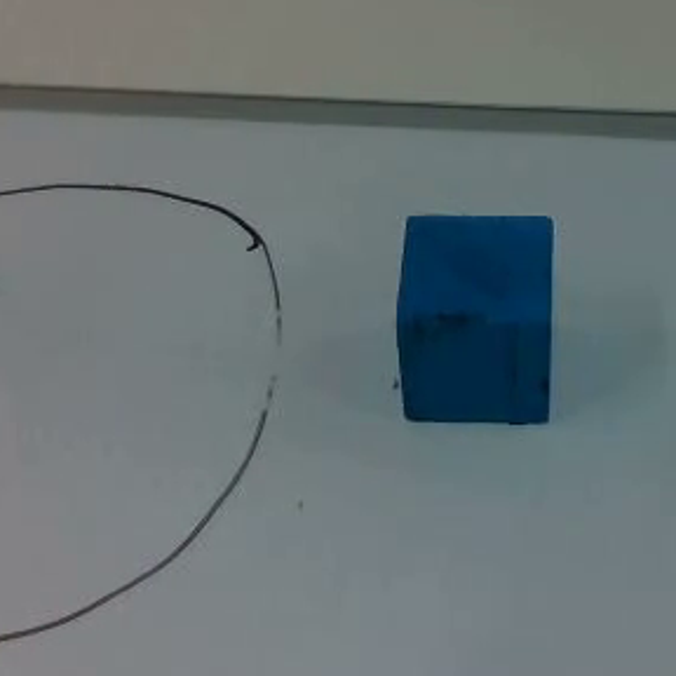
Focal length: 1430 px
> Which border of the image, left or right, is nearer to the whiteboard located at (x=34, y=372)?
left
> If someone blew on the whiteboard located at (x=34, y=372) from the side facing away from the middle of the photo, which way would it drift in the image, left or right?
right
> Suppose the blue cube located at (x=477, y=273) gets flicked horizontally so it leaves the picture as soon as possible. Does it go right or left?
right
